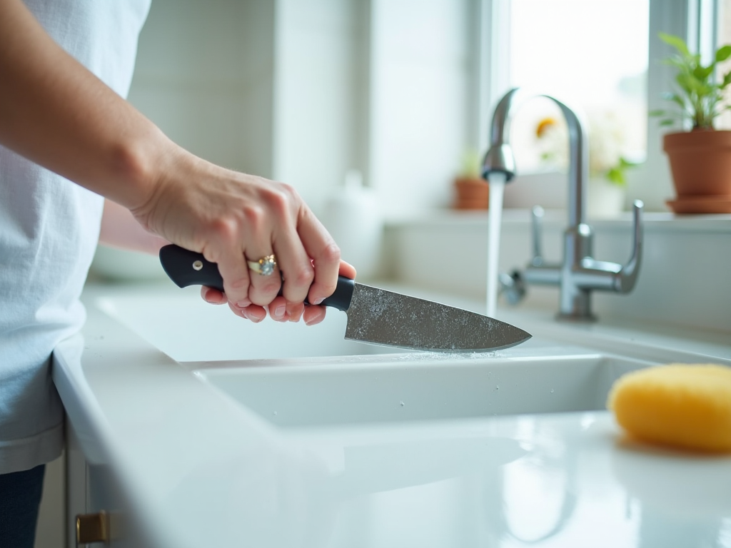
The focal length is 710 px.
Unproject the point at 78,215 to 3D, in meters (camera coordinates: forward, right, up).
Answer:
(0.68, -0.28, 0.06)

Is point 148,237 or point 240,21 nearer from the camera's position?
point 148,237

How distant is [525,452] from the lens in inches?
16.9

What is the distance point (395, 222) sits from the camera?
1783 mm

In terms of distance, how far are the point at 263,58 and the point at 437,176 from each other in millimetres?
575

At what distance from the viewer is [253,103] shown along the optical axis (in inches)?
81.3

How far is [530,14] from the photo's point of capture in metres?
1.75

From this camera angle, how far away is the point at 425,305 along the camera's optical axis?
69 centimetres

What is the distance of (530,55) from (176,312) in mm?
1082

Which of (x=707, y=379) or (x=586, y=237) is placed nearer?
(x=707, y=379)

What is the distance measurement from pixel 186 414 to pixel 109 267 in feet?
4.01

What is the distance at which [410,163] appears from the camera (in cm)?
190

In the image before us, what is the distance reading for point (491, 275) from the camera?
1.00 metres

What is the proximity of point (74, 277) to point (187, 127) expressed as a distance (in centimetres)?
146

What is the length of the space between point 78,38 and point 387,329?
40cm

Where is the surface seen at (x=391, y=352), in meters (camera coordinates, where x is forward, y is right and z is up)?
(1.08, 0.04, -0.12)

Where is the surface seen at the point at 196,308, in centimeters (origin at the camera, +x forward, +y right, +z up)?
(127, -30, -6)

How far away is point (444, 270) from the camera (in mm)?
1562

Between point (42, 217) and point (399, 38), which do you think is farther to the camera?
point (399, 38)

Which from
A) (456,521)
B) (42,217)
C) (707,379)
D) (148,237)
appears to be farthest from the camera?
(148,237)

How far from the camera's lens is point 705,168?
0.96 meters

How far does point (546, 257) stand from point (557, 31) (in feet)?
2.25

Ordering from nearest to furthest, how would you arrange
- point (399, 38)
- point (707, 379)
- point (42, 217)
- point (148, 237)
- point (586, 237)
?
point (707, 379), point (42, 217), point (148, 237), point (586, 237), point (399, 38)
